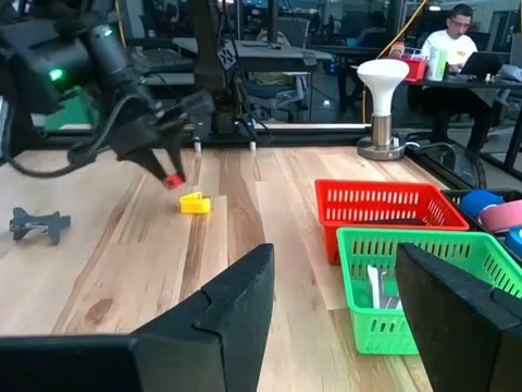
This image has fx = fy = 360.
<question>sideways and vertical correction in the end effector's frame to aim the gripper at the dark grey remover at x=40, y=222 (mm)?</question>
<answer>The in-plane displacement from the gripper axis to the dark grey remover at x=40, y=222 amounts to 308 mm to the left and 110 mm down.</answer>
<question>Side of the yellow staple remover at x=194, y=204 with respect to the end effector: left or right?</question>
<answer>The answer is left.</answer>
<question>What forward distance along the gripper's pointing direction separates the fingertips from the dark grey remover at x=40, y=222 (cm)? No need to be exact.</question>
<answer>Looks like 26 cm.</answer>
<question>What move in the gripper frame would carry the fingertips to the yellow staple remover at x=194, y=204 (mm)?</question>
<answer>Move 159 mm to the left, 118 mm down and 339 mm forward.</answer>
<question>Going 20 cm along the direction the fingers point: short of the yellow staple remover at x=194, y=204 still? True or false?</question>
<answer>true</answer>
